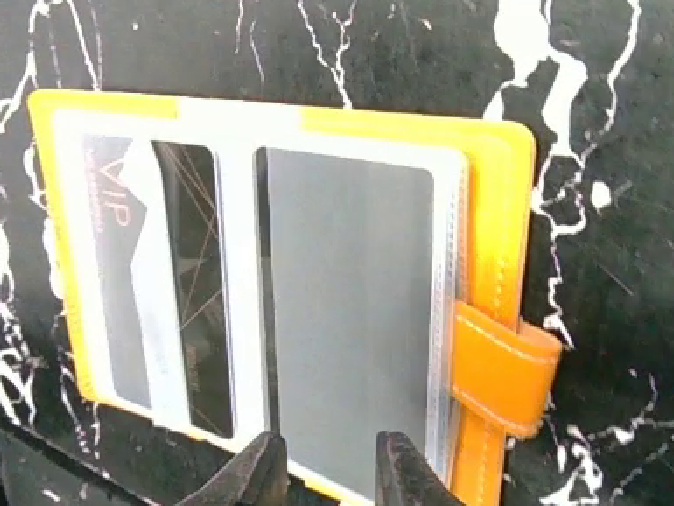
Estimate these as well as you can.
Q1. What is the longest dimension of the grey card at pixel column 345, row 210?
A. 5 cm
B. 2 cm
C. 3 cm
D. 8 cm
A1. D.

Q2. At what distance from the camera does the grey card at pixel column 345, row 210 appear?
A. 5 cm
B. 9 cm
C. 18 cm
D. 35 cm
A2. C.

